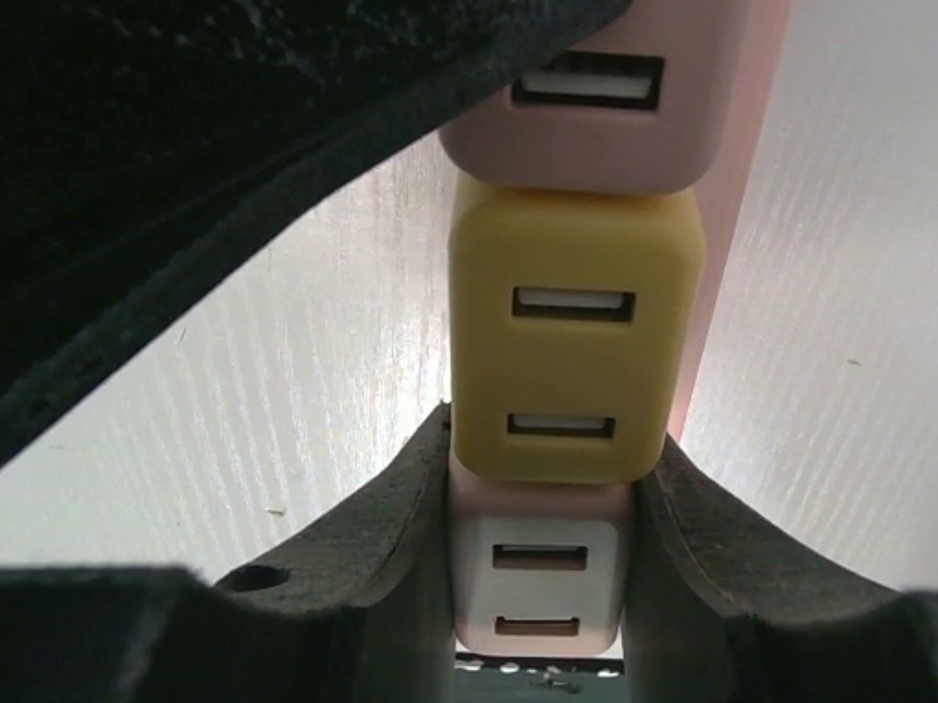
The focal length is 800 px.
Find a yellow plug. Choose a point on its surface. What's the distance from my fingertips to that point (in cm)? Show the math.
Where the fingertips would meet: at (542, 414), depth ≈ 14.9 cm
Yellow plug: at (574, 264), depth ≈ 7.8 cm
Ahead = object depth − fingertip depth = 7.8 − 14.9 = -7.1 cm
Right of the fingertips ≈ 0.4 cm
Down from the fingertips ≈ -2.3 cm
Total distance = √(ahead² + right² + down²) = √((-7.1)² + 0.4² + (-2.3)²) = 7.5 cm
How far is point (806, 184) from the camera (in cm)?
15.2
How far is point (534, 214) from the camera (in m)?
0.076
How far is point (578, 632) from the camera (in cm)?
11.9
